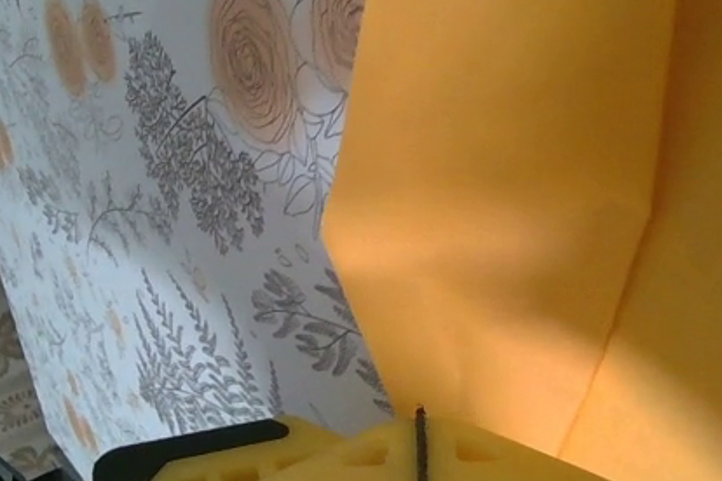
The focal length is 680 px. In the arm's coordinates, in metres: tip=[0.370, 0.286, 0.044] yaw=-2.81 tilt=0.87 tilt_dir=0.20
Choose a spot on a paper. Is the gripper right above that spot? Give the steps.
Paper: at (637, 91)
Where the gripper would land: (550, 373)
Offset right in the picture ~ 0.011 m
Offset up in the picture ~ 0.048 m
Picture right, in the arm's axes = (cos(yaw), sin(yaw)) = (cos(-2.81), sin(-2.81)) = (-0.946, -0.326)
Picture up, in the arm's axes = (-sin(yaw), cos(yaw)) = (0.326, -0.946)
Move = offset right * picture right + offset up * picture up = 0.011 * (-0.946, -0.326) + 0.048 * (0.326, -0.946) = (0.005, -0.049) m
New position = tip + move = (0.370, 0.286) + (0.005, -0.049) = (0.375, 0.237) m
Length of the move = sqrt(0.005**2 + (-0.049)**2) = 0.049 m
Lined up (within 0.02 m)? 0.049 >= 0.02, so no
